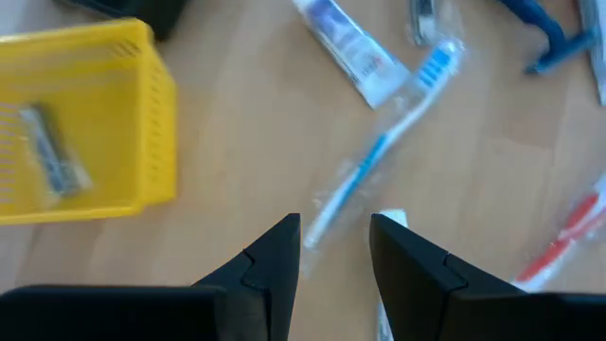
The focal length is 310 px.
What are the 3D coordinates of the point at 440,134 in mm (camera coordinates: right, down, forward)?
(89, -25, 202)

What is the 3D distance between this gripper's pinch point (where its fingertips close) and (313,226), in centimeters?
9.3

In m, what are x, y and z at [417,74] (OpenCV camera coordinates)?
(0.076, -0.068, 0.209)

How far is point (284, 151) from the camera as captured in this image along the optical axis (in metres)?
0.211

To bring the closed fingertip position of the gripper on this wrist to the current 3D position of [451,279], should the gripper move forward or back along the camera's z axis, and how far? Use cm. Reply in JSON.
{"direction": "back", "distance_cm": 4.8}

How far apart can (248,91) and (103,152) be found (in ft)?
0.381

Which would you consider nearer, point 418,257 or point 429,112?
point 418,257

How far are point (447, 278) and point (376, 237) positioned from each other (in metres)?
0.035

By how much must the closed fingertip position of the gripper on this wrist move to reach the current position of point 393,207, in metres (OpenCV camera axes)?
(0.046, 0.003, 0.088)

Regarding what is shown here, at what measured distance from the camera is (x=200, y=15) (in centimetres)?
23.5

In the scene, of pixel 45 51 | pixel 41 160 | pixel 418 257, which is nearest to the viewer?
pixel 418 257

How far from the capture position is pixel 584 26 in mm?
200

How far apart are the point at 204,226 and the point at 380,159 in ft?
0.416

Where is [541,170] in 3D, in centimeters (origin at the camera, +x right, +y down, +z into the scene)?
(14.9, -0.2, 19.2)

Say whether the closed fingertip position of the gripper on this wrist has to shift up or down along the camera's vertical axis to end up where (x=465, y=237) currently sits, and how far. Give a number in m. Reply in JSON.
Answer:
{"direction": "down", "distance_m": 0.021}

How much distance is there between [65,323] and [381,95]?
204 mm

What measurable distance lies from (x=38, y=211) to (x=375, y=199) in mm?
240

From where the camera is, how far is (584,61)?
0.199 m

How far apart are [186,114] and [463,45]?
0.662 ft

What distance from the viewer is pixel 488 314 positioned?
0.154ft

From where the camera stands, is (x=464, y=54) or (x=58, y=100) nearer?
(x=464, y=54)

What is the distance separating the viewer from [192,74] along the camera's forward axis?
0.748ft

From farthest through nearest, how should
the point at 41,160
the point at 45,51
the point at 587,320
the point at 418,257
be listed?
the point at 41,160
the point at 45,51
the point at 418,257
the point at 587,320

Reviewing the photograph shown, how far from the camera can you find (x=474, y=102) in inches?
7.98

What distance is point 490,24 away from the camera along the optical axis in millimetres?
210

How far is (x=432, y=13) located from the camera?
0.215 metres

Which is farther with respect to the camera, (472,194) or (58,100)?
(58,100)
